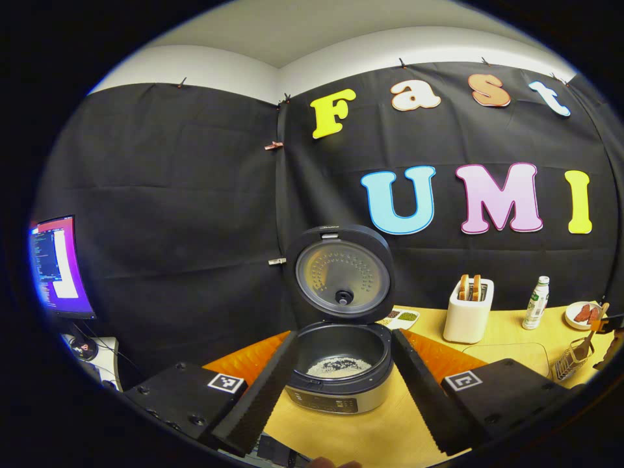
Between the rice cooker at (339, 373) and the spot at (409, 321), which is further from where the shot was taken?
The spot at (409, 321).
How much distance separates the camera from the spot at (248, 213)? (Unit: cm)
Around 103.3 centimeters.
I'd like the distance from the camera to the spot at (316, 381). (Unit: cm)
Around 26.1 centimeters.
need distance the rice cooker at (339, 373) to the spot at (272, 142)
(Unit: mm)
Around 1283 millimeters.
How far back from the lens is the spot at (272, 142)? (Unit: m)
Around 1.140 meters.
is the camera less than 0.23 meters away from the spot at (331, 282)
No.
